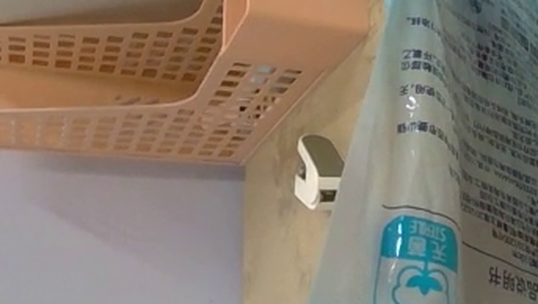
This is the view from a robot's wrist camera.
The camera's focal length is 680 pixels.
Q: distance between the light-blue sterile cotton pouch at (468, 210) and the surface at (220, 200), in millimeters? 677
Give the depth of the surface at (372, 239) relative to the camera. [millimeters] 113
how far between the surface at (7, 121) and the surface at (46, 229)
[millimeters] 137
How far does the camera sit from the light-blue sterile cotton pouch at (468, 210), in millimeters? 120
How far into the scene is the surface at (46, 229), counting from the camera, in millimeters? 730
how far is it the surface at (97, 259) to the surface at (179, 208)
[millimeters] 95
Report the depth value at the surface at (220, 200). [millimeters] 790
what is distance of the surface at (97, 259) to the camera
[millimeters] 739
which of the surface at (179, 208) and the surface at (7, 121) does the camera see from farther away surface at (179, 208)
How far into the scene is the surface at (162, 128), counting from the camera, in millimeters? 651
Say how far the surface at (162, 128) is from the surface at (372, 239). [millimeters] 552
